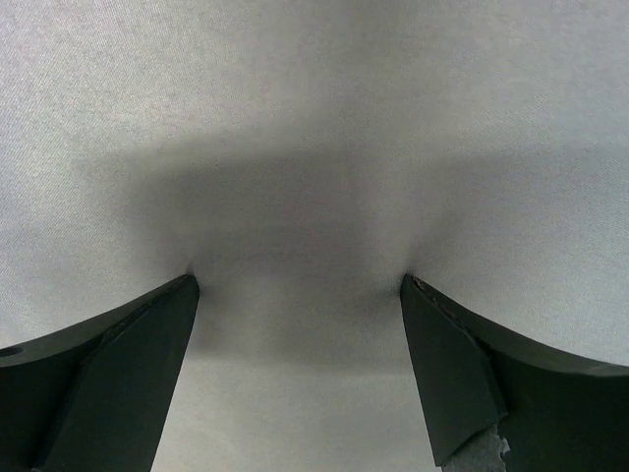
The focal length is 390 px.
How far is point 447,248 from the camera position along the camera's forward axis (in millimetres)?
141

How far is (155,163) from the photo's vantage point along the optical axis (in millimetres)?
122

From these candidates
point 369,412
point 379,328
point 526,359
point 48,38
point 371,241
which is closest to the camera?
point 526,359

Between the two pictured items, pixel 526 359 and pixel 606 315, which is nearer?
pixel 526 359

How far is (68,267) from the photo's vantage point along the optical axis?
147 millimetres

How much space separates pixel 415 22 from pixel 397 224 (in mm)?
63

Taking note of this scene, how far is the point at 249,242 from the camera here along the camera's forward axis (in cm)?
14.1

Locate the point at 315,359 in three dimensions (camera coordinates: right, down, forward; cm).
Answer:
(0.1, 5.3, 17.4)

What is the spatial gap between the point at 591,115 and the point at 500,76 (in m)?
0.032

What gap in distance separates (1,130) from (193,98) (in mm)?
62

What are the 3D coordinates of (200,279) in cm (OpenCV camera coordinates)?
(-4.5, 1.5, 15.0)

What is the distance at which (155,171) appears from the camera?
12.4 cm

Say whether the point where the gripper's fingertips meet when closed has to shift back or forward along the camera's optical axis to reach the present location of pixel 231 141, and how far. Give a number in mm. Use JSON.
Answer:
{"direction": "back", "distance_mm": 30}

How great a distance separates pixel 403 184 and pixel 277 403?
12.8cm

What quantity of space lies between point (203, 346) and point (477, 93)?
0.473ft

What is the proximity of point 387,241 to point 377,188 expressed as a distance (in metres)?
0.022

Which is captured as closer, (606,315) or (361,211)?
(361,211)

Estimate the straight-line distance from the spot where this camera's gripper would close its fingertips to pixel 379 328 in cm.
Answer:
4.2

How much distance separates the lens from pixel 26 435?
64 millimetres

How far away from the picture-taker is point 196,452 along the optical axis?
0.712 ft

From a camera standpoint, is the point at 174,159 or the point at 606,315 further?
the point at 606,315

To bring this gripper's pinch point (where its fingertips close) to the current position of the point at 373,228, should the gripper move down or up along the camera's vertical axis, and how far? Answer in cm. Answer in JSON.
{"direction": "up", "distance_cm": 2.1}

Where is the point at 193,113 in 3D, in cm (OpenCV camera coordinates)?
(-3.6, -3.8, 11.5)

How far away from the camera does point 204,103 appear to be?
11.3cm

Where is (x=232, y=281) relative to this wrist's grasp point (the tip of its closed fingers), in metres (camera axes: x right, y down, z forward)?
(-0.026, -0.001, 0.001)

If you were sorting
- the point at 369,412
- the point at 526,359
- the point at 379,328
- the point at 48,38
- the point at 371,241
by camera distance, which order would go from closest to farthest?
the point at 526,359 → the point at 48,38 → the point at 371,241 → the point at 379,328 → the point at 369,412

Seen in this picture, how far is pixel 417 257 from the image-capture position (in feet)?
0.471
